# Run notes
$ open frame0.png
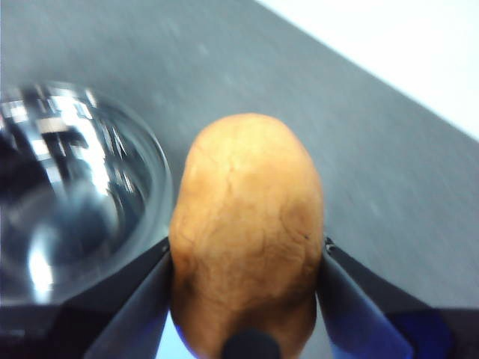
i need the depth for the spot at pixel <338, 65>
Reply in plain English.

About 0.658m from the camera.

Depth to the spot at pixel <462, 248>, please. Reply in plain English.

Roughly 0.522m.

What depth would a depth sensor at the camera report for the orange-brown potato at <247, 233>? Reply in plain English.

Approximately 0.091m.

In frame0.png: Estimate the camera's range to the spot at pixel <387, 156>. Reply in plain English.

Looks like 0.574m.

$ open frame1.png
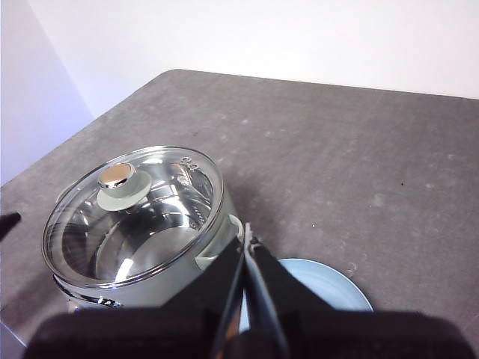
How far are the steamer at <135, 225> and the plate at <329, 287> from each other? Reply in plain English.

Just about 0.301m.

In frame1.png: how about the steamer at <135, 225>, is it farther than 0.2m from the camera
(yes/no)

Yes

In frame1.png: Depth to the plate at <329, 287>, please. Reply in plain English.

Estimated at 0.443m.

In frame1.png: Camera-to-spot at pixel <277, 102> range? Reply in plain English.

Its depth is about 0.814m.

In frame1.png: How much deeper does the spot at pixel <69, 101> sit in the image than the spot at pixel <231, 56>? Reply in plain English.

The spot at pixel <69, 101> sits 0.563m further back.

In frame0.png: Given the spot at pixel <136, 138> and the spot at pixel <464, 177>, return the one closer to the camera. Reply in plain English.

The spot at pixel <136, 138> is the nearer one.

